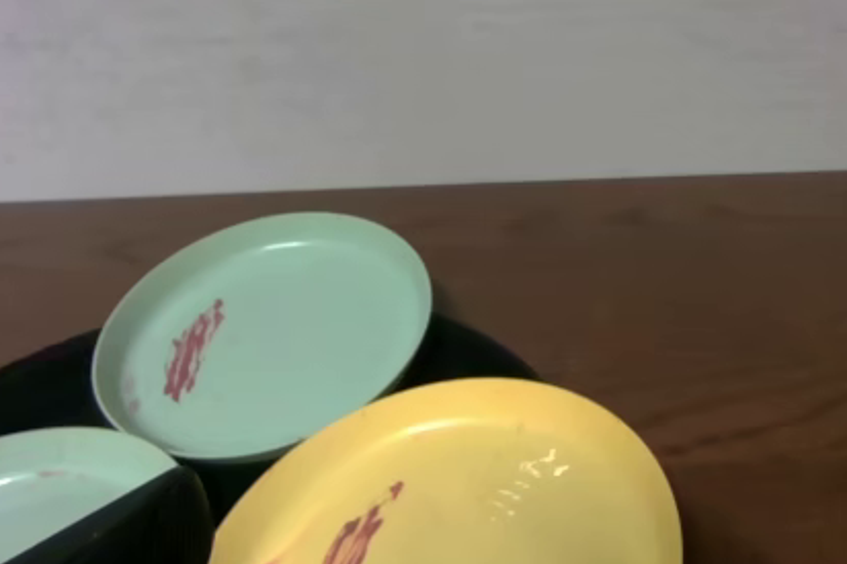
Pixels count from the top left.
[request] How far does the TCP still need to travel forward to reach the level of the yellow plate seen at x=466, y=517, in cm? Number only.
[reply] 13
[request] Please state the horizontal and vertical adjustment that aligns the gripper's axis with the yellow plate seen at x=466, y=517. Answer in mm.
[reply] 22 left, 135 down
